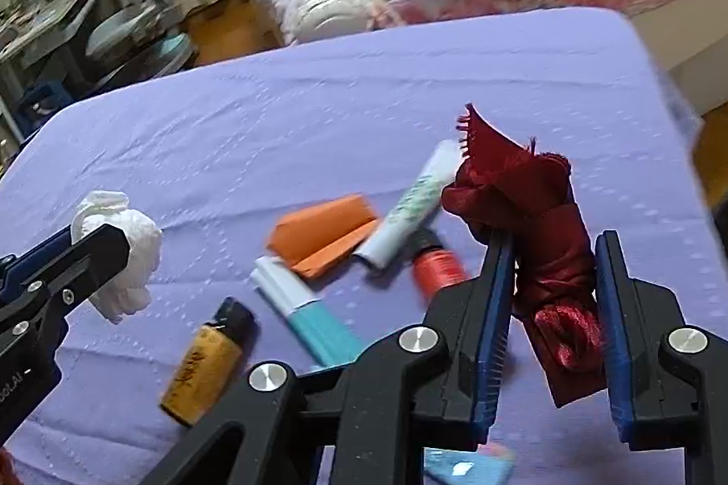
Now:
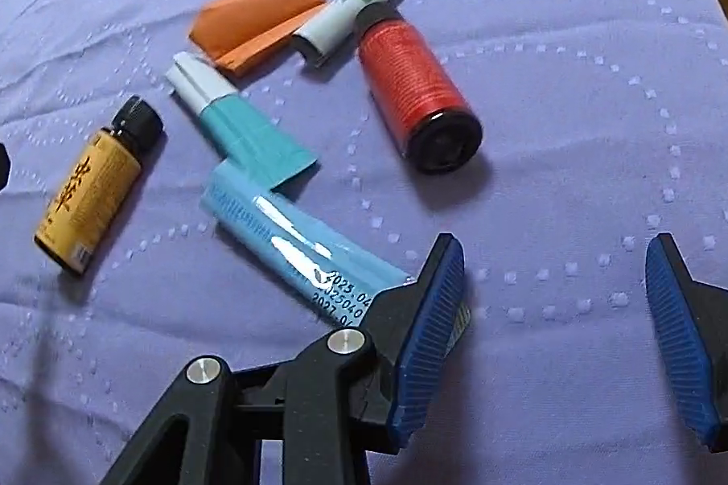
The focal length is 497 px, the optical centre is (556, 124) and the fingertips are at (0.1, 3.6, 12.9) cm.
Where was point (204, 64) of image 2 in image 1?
[284, 269]
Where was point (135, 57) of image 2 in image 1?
[215, 248]
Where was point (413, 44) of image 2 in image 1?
[455, 272]
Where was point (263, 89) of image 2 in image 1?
[336, 293]
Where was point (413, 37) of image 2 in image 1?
[455, 266]
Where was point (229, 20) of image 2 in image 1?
[301, 234]
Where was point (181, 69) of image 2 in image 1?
[265, 273]
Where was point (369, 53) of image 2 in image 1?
[421, 274]
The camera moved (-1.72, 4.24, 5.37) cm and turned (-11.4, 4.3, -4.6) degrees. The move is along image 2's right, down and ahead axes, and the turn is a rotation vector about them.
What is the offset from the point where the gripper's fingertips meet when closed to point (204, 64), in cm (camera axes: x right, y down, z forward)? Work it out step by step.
Same point in image 1: (284, 269)
Lens distortion: too large to triangulate
Estimated depth ≈ 16.2 cm
Right of the camera ≈ -14.1 cm
Down from the camera ≈ -2.4 cm
From the fingertips = (right, down, depth) - fingertips = (-14.1, -2.4, 16.2) - (0.1, 3.6, 12.9) = (-14.2, -6.0, 3.3) cm
Would the fingertips close on that exact spot? no
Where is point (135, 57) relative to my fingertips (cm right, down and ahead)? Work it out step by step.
Same point in image 1: (215, 248)
Lens distortion: too large to triangulate
Estimated depth ≈ 17.6 cm
Right of the camera ≈ -20.6 cm
Down from the camera ≈ -3.3 cm
From the fingertips = (right, down, depth) - fingertips = (-20.6, -3.3, 17.6) - (0.1, 3.6, 12.9) = (-20.7, -6.9, 4.7) cm
Would the fingertips close on that exact spot? no
